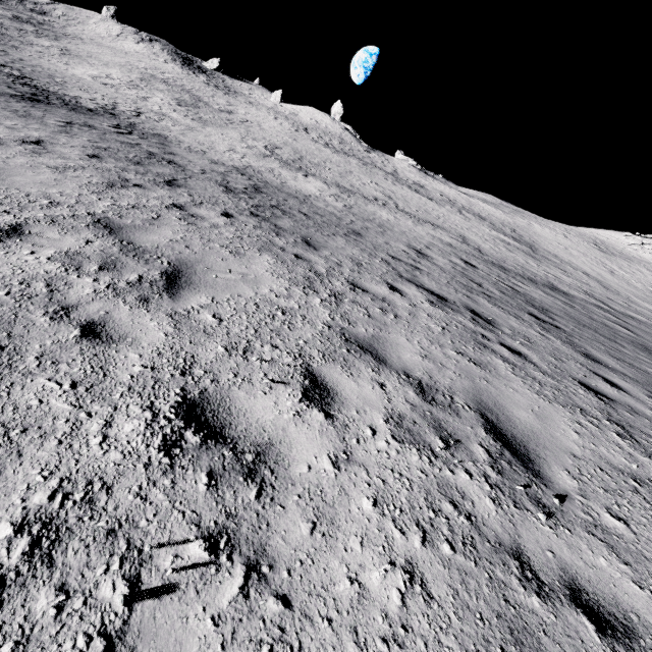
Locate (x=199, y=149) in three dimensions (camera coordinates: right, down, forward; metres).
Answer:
(-6.71, -9.34, 17.23)

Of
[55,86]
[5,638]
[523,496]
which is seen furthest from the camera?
[55,86]

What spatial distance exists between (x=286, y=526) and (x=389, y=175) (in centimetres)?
3906

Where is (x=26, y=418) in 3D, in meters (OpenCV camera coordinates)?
(-1.85, 0.57, 2.02)

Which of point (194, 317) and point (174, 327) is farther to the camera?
point (194, 317)

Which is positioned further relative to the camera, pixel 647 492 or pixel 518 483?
pixel 647 492

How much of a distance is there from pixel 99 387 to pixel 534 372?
18.0ft

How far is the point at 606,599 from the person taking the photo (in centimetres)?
208

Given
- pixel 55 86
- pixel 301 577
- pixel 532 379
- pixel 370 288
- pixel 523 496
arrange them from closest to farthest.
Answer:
pixel 301 577
pixel 523 496
pixel 532 379
pixel 370 288
pixel 55 86

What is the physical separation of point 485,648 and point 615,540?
1.68 meters

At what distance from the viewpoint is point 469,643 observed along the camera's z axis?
1.65m

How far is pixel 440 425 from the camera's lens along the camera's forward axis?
311 centimetres

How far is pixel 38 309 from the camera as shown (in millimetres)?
2879

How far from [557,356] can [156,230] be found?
7465mm

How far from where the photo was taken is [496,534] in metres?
2.25

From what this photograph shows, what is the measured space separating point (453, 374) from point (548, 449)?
120 centimetres

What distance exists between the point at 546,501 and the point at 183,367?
3.21 m

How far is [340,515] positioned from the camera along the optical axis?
2041mm

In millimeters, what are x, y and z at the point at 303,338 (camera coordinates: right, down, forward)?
(-262, 145, 3725)

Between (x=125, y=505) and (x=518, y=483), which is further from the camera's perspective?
(x=518, y=483)

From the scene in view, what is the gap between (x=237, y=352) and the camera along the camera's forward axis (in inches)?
125

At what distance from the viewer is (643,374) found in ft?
23.3

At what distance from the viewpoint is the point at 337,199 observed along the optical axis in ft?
59.9
